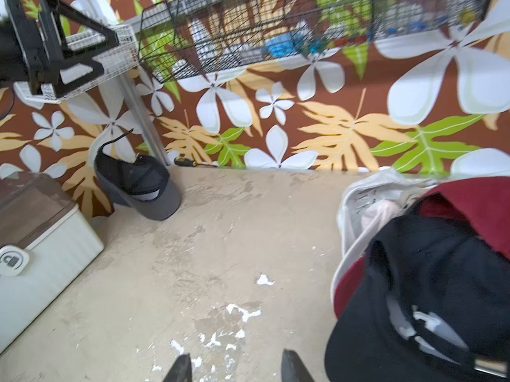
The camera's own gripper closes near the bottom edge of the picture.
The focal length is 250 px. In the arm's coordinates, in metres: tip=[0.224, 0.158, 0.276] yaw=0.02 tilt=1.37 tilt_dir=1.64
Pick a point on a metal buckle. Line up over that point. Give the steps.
Metal buckle: pixel (489, 367)
Going straight down, the gripper lands: below the picture
Gap right in the picture: about 0.185 m
Gap up in the picture: about 0.065 m
Picture right, in the arm's axes = (cos(yaw), sin(yaw)) = (cos(0.02), sin(0.02)) = (1.000, 0.020)
Picture up, in the arm's axes = (-sin(yaw), cos(yaw)) = (-0.020, 1.000)
Move = gap right * picture right + gap up * picture up = 0.185 * (1.000, 0.020) + 0.065 * (-0.020, 1.000) = (0.184, 0.069) m
Target = tip + move = (0.224, 0.158) + (0.184, 0.069) = (0.408, 0.227) m
Length of the move = sqrt(0.184^2 + 0.069^2) = 0.197 m
Already lined up (within 0.02 m)? 0.197 >= 0.02, so no
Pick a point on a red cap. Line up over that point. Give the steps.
Red cap: pixel (509, 208)
Going straight down, the gripper lands: below the picture
Gap right in the picture: about 0.256 m
Gap up in the picture: about 0.172 m
Picture right, in the arm's axes = (cos(yaw), sin(yaw)) = (cos(0.02), sin(0.02)) = (1.000, 0.020)
Picture up, in the arm's axes = (-sin(yaw), cos(yaw)) = (-0.020, 1.000)
Move = gap right * picture right + gap up * picture up = 0.256 * (1.000, 0.020) + 0.172 * (-0.020, 1.000) = (0.253, 0.177) m
Target = tip + move = (0.224, 0.158) + (0.253, 0.177) = (0.477, 0.335) m
Length of the move = sqrt(0.253^2 + 0.177^2) = 0.309 m
Already lined up (within 0.02 m)? 0.309 >= 0.02, so no
